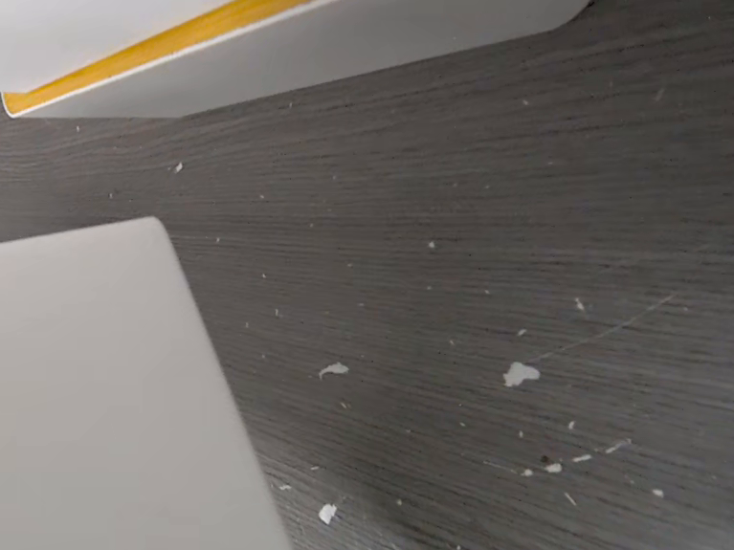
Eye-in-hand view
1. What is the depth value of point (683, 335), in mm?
I'd say 208 millimeters.
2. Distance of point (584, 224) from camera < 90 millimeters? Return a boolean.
false
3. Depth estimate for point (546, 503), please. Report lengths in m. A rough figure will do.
It's roughly 0.23 meters from the lens.
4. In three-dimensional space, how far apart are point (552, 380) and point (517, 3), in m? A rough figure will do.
I get 0.10 meters.
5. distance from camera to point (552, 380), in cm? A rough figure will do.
Looks like 23 centimeters.
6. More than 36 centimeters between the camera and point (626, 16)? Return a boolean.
false
